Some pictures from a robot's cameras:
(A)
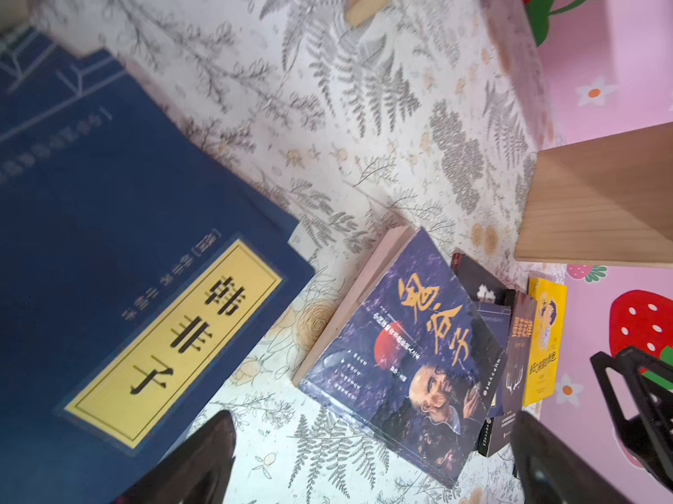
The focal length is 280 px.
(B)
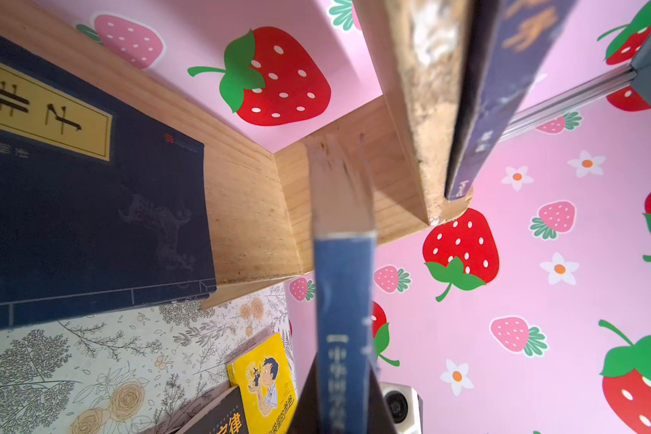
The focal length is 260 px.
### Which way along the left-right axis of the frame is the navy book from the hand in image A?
left

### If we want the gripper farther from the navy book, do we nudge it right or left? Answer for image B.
right

